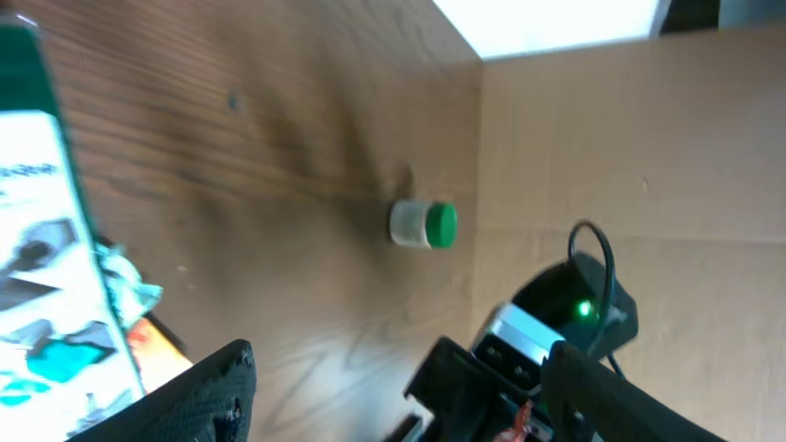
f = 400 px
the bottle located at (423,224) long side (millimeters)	101
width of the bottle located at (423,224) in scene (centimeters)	6.8
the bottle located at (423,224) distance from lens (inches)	22.3
